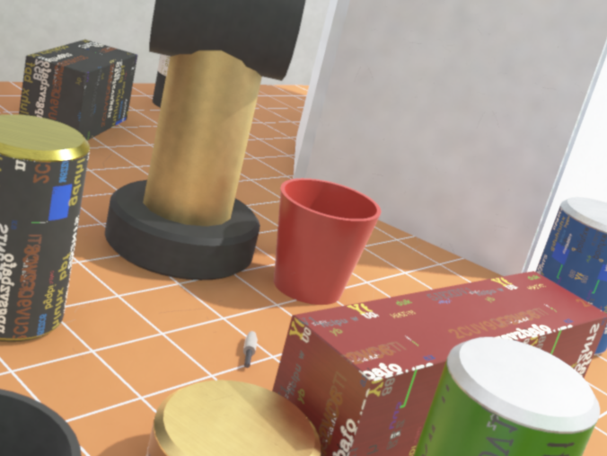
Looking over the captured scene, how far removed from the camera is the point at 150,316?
0.571 m

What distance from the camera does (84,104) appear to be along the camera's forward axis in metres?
0.820

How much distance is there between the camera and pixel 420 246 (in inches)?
31.75

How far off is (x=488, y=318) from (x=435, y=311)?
3.6 centimetres

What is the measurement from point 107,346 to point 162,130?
0.176 meters

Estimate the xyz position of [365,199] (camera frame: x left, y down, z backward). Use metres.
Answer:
(-0.048, -0.023, -0.663)

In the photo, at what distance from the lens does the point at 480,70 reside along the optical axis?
760 mm

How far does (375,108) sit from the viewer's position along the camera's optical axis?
0.823 meters

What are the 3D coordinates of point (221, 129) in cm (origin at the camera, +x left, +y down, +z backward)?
(5.9, -7.1, -61.2)

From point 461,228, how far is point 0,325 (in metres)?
0.450

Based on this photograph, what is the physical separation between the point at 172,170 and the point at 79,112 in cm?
23.8

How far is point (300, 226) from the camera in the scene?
0.615 m

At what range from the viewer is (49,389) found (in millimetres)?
473

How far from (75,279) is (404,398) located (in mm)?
262

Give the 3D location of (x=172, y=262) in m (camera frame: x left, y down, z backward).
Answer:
(0.095, 0.025, -0.620)

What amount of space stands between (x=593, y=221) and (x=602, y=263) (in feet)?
0.108

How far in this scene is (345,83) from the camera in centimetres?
83.5

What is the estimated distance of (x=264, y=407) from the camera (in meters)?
0.444
